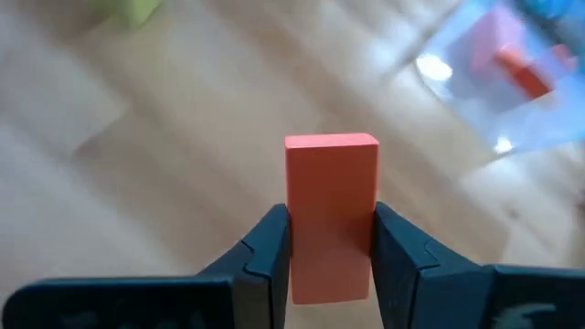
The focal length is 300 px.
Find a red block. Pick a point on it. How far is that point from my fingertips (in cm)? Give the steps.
Where the fingertips would meet: pixel (326, 215), depth ~ 10.9 cm
Red block: pixel (332, 160), depth ~ 8.9 cm
Forward = object depth - fingertip depth = 8.9 - 10.9 = -2.0 cm
Right of the fingertips ~ 0.0 cm
Down from the fingertips ~ -2.0 cm
Straight-line distance = sqrt(forward**2 + right**2 + down**2) = sqrt((-2.0)**2 + 0.0**2 + (-2.0)**2) = 2.8 cm
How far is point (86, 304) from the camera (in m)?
0.035
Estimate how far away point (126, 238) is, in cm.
14.6
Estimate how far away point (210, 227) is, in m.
0.161
